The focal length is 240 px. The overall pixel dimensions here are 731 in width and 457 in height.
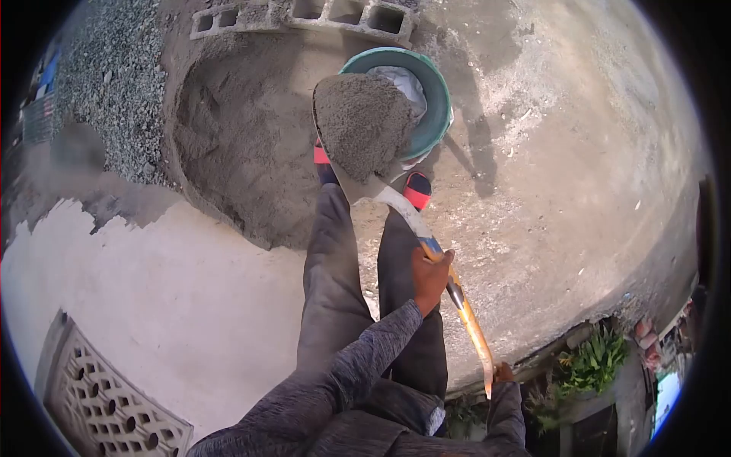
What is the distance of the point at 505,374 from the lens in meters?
0.545

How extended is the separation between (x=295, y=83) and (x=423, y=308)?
863 millimetres

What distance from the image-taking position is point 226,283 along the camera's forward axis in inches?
35.91

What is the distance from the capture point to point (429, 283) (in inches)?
16.55

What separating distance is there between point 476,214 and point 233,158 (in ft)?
3.893

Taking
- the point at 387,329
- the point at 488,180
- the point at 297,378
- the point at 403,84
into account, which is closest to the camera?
the point at 297,378

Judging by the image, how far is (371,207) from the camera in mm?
1091

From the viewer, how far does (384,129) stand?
433mm

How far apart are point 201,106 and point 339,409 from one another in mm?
1107

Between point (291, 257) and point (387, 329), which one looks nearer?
point (387, 329)

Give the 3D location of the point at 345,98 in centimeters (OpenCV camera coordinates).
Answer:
(-1.8, -23.0, 35.5)

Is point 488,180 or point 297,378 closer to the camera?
point 297,378

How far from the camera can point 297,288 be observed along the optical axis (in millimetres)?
1038

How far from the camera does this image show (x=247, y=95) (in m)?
0.760

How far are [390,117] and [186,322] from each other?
3.242 ft

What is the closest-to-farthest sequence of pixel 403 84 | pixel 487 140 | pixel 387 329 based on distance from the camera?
pixel 387 329, pixel 403 84, pixel 487 140

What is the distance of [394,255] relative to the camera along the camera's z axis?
0.758 m

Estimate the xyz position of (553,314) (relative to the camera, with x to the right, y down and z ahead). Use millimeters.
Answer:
(1840, 757, 1514)

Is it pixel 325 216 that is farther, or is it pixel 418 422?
pixel 325 216

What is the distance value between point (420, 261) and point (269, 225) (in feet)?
3.033

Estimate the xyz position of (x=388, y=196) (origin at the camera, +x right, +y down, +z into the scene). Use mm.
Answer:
(64, -73, 466)

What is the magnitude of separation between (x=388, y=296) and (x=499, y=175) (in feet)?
2.267

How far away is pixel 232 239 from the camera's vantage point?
1092 mm
